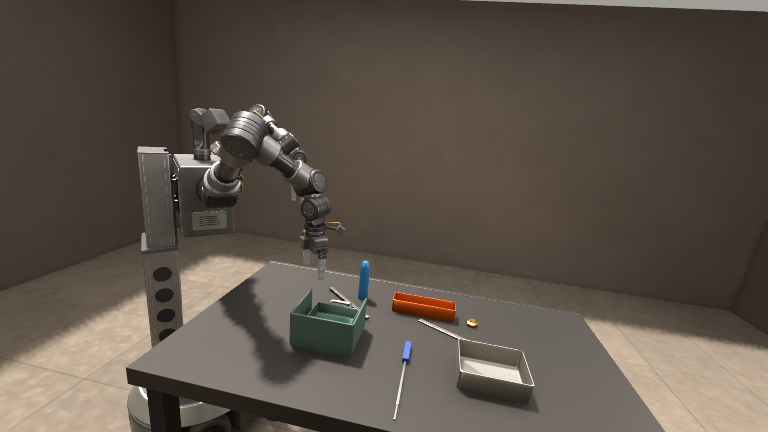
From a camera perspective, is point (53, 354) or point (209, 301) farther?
point (209, 301)

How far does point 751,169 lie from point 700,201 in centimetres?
44.8

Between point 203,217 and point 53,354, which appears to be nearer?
point 203,217

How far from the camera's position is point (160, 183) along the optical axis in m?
1.216

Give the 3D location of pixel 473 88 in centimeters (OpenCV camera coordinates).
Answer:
(86.2, -122.8, 319.7)

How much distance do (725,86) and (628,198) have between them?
115.2 centimetres

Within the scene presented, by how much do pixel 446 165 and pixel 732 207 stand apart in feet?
8.580

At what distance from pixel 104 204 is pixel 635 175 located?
498.8cm

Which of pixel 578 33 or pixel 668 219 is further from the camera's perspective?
pixel 668 219

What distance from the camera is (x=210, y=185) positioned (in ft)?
3.481

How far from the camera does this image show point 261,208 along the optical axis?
154.81 inches

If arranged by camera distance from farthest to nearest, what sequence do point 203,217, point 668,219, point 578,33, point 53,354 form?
point 668,219, point 578,33, point 53,354, point 203,217

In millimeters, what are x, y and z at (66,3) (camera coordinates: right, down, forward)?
(-2477, -1658, 2589)

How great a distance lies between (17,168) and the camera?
243.1cm

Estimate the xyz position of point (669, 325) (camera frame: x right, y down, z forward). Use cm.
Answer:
(247.3, 94.8, 287.4)

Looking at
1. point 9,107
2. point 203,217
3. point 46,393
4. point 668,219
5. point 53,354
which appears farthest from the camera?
point 668,219

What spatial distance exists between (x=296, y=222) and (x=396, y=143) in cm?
148.9

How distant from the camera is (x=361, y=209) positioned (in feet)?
12.157

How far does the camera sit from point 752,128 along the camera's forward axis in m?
2.870

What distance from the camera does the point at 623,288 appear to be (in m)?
3.393

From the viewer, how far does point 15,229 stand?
247.0 centimetres

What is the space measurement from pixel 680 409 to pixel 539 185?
6.516 feet

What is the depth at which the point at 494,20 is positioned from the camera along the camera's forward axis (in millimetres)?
3028
